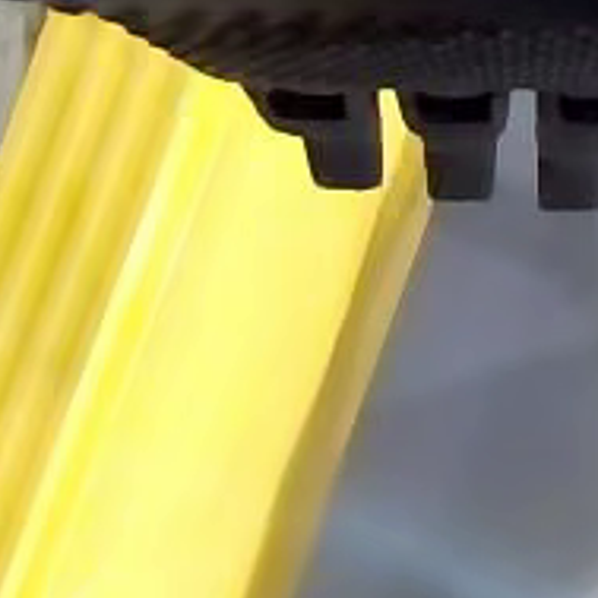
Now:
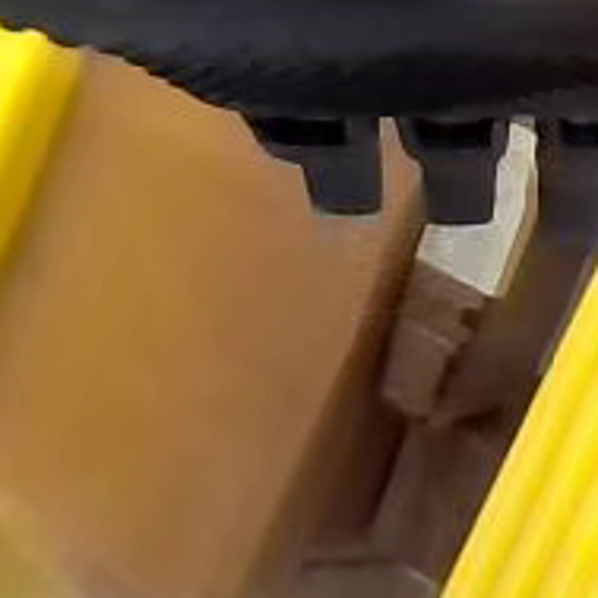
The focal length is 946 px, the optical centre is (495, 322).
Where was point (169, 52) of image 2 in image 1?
on the gripper
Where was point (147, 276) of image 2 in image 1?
out of view
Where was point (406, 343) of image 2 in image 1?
out of view
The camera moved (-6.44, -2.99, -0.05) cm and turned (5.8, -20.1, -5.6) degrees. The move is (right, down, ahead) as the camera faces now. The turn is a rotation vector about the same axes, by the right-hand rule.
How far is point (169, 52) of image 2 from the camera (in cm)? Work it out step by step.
Match in image 1: it moves with the camera, so can't triangulate
Depth by eye ~ 6.9 cm
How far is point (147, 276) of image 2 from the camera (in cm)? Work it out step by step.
Match in image 1: out of view, so can't triangulate
Depth by eye ~ 62.1 cm
